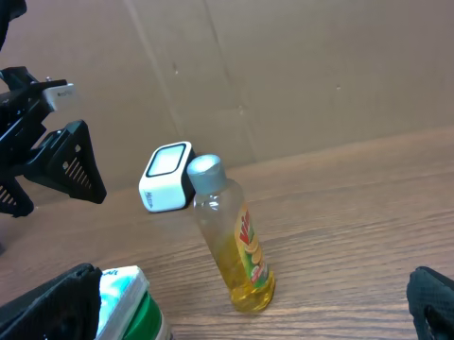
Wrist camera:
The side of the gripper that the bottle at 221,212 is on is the left.
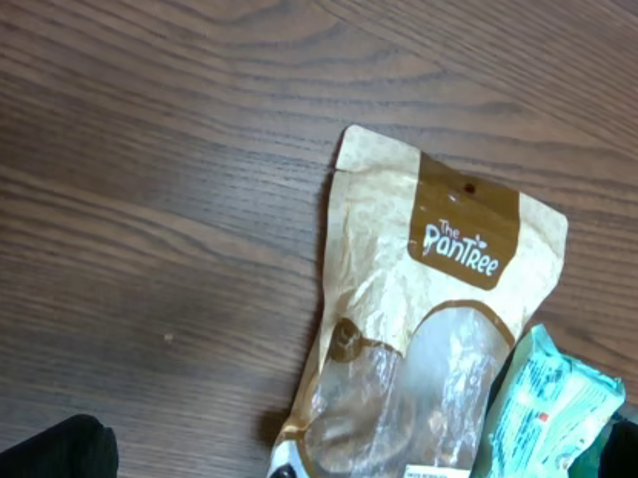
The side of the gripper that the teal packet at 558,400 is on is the right.
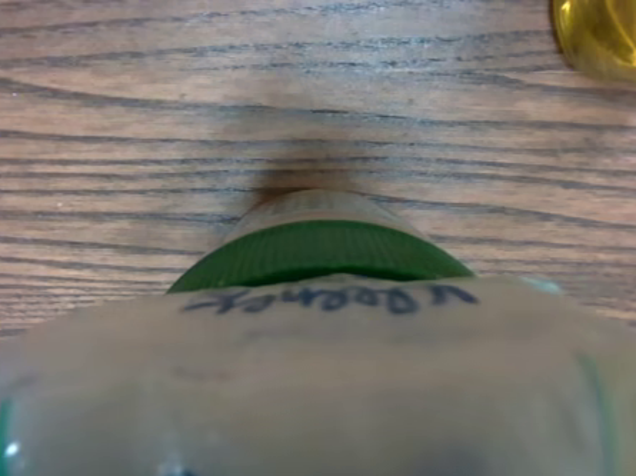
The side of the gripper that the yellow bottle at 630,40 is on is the right.
